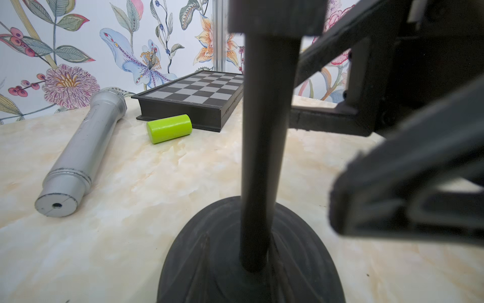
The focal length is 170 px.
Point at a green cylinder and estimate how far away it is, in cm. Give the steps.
Position in the image: (167, 128)
Endpoints: (148, 133), (191, 122)
Size in pixels = √((191 − 148)² + (133 − 122)²) = 44 px
Actual size ≈ 5.9 cm
Distance = focal length × actual size ÷ size in pixels = 170 × 5.9 ÷ 44 = 22.8 cm
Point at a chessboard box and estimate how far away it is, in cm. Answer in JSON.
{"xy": [209, 116], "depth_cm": 27.8}
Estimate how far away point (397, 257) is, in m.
0.131
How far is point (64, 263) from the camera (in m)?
0.115
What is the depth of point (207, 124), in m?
0.287
